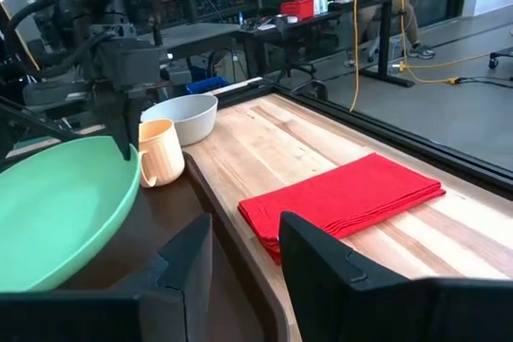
- Looking at this photo directly, which side of the picture is the red napkin at pixel column 368, row 190 on, right or left?
- Right.
- Moving the tan mug which way, left or right, would make it more off-centre in the picture?
- Left.
- Should a centred tool travel towards or away from the left side of the frame to grab the tan mug?
- Towards.
